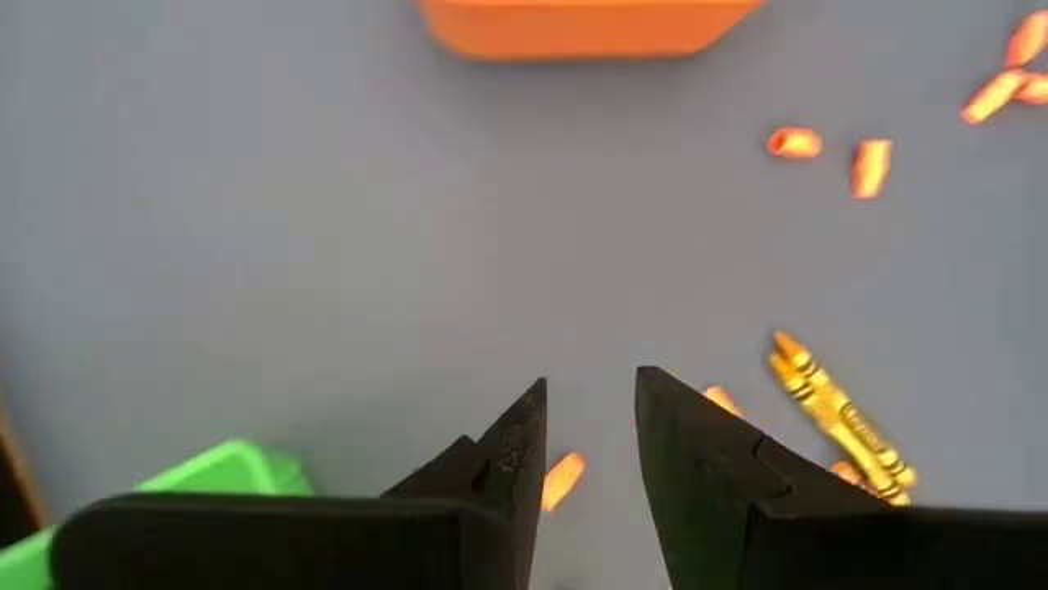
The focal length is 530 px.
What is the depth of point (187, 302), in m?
0.220
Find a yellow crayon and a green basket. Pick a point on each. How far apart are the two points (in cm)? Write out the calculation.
Yellow crayon: pixel (803, 361), depth ≈ 23.6 cm
Green basket: pixel (238, 467), depth ≈ 17.3 cm
Offset across the image ≈ 22.0 cm
Depth offset = 23.6 − 17.3 = 6.3 cm
Distance = √(offset across the image² + depth offset²) = √(22.0² + 6.3²) = 22.9 cm
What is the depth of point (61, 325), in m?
0.215
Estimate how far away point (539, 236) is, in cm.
23.4
